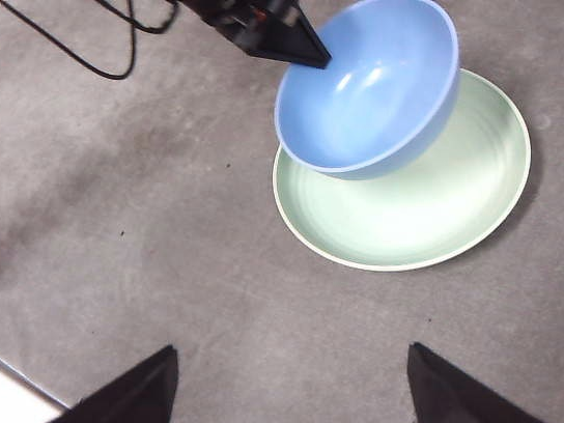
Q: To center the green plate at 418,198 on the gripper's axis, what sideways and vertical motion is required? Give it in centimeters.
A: 10.3 cm to the right and 2.8 cm down
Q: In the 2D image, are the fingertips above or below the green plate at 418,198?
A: Below
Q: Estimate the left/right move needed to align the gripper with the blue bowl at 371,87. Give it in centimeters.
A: 6.6 cm to the right
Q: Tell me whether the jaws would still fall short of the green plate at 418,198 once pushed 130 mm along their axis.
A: Yes
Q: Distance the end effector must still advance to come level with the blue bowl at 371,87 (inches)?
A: 12.0 in
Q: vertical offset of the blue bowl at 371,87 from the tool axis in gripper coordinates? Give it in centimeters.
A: 5.5 cm up
